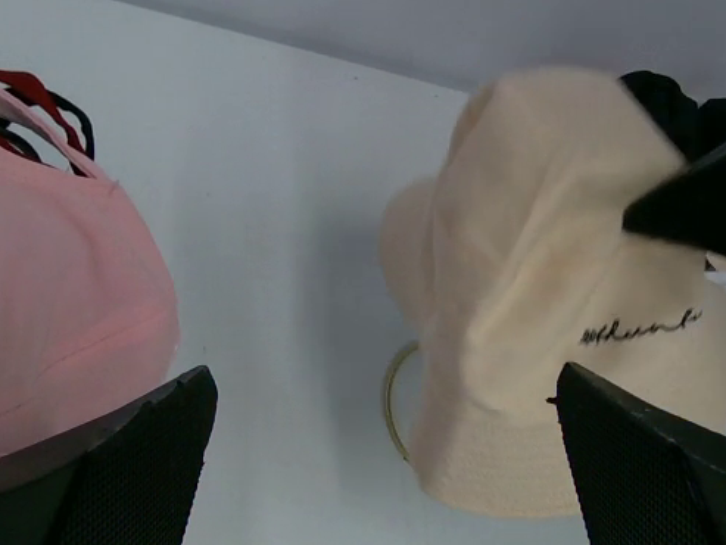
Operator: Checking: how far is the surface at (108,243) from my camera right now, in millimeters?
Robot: 252 mm
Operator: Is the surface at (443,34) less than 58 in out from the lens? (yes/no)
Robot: yes
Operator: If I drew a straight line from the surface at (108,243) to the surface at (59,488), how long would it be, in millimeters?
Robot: 187 mm
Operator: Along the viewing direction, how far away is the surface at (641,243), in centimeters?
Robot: 27.7 cm
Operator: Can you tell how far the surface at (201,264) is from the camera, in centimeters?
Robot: 49.5 cm
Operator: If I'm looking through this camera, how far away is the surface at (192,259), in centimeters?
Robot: 49.4 cm
